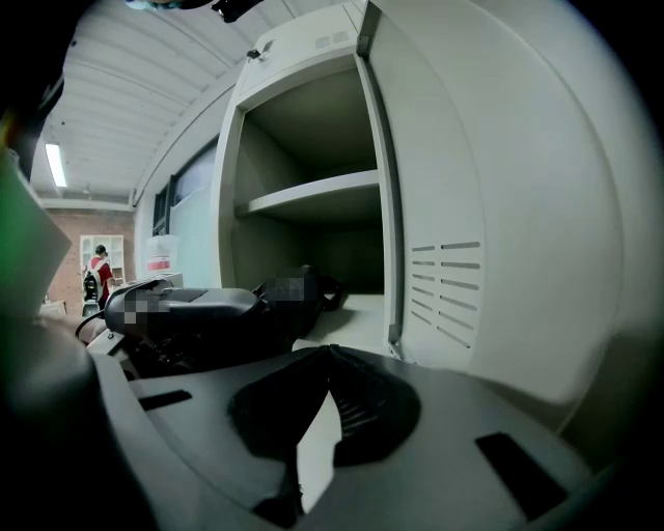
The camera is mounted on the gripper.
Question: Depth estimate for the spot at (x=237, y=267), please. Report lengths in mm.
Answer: approximately 244 mm

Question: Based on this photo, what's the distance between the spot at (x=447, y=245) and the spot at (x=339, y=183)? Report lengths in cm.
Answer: approximately 16.9 cm

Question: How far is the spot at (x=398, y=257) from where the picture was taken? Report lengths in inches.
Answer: approximately 5.5 in

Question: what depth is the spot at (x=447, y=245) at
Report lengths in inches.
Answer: approximately 3.2 in

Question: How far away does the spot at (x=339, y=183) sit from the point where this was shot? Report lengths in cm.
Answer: approximately 20.2 cm

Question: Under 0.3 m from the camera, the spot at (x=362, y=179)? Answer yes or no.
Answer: yes

